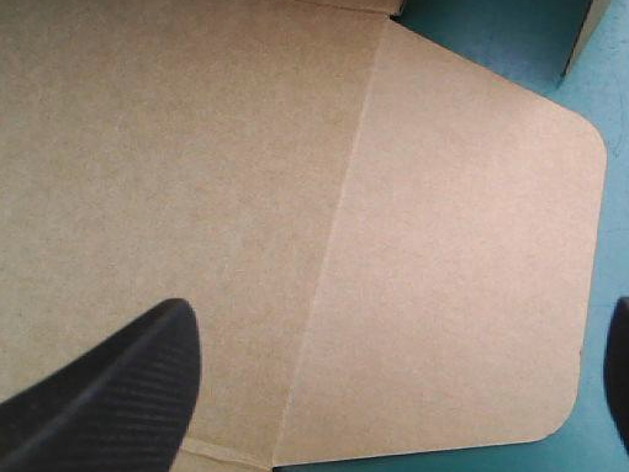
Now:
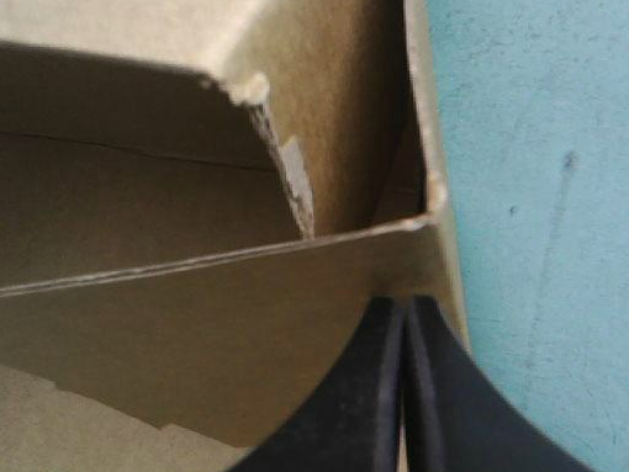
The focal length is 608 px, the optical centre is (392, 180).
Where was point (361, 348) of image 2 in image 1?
on the gripper
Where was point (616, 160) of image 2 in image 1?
out of view
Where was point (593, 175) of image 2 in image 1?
out of view
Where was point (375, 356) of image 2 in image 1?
on the gripper
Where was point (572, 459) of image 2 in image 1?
on the gripper
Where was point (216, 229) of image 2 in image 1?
out of view
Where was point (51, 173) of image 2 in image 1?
out of view
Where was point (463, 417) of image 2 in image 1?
on the gripper
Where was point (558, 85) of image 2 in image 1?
out of view
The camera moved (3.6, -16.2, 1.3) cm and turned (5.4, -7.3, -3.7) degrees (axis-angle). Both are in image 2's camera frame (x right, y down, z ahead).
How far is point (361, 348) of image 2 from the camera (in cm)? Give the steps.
Same point in image 1: it moves with the camera, so can't triangulate
Estimated depth ≈ 9.6 cm
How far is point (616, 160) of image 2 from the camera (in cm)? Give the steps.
Same point in image 1: out of view, so can't triangulate
Estimated depth ≈ 29.5 cm
